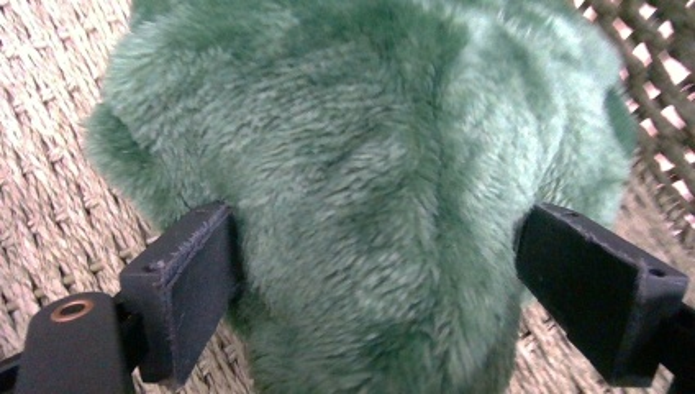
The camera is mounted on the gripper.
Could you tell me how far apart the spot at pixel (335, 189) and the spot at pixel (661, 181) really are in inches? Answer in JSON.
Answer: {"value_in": 6.0}
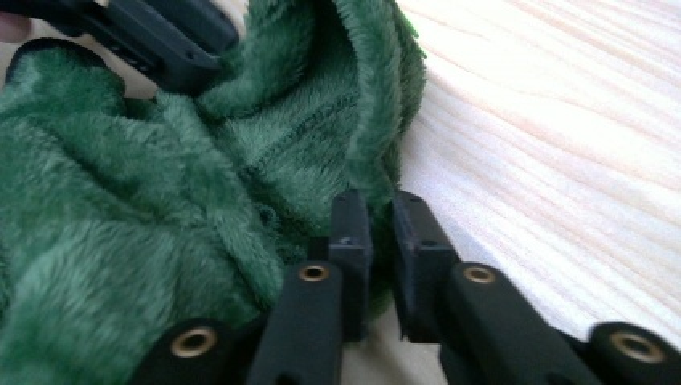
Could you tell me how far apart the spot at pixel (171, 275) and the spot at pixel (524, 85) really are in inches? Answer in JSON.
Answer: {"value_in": 6.0}
